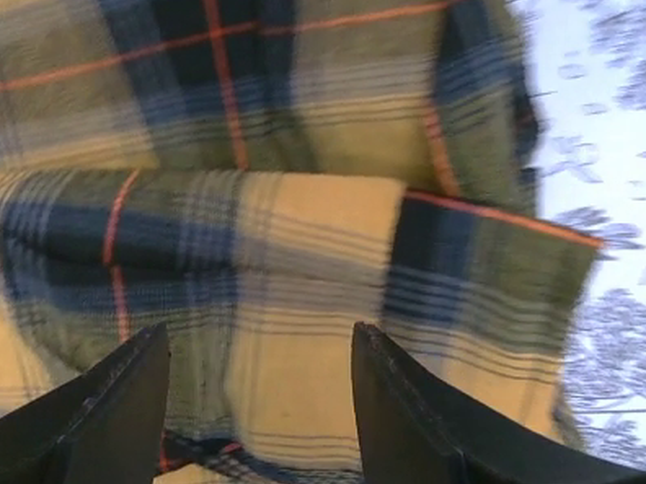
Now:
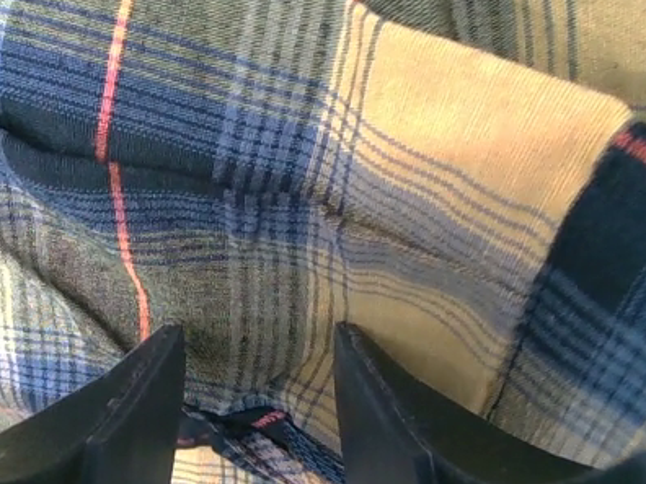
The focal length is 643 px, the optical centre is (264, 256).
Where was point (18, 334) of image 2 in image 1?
out of view
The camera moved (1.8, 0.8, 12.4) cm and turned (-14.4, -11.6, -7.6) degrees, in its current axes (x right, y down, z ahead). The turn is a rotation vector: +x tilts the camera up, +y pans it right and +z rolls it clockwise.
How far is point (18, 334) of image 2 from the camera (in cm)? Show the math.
Same point in image 1: out of view, so can't triangulate
Depth ≈ 15.5 cm
